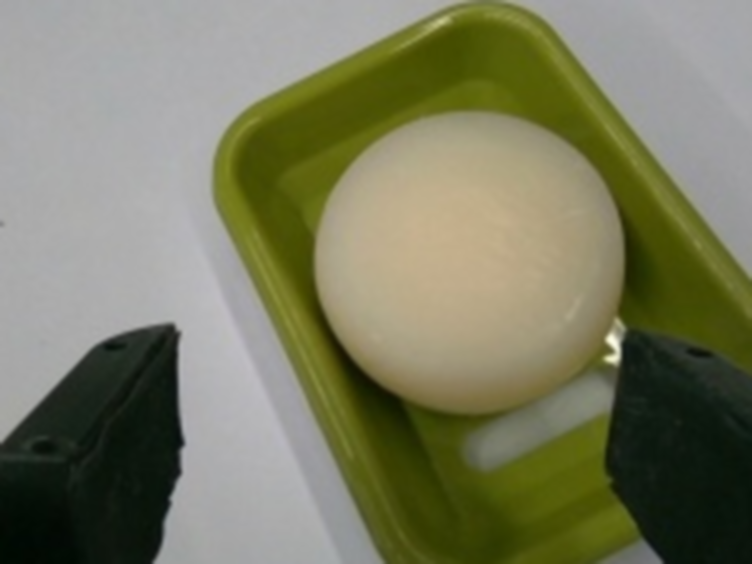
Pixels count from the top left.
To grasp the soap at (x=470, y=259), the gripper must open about 6.6 cm.
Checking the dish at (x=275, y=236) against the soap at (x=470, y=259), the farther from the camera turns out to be the dish.
